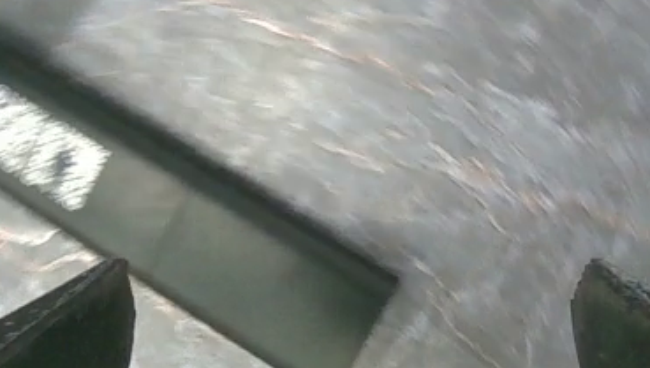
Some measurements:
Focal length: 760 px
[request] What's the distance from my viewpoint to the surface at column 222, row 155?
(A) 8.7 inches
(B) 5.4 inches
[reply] (A) 8.7 inches
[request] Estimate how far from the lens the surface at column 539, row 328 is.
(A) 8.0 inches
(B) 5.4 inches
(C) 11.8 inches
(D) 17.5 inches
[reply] (A) 8.0 inches
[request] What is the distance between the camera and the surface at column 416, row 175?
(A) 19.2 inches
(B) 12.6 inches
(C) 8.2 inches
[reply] (C) 8.2 inches
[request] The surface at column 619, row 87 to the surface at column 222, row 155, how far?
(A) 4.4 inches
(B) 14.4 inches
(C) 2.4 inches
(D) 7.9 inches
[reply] (A) 4.4 inches
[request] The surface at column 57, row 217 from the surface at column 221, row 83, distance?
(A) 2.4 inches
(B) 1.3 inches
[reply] (A) 2.4 inches
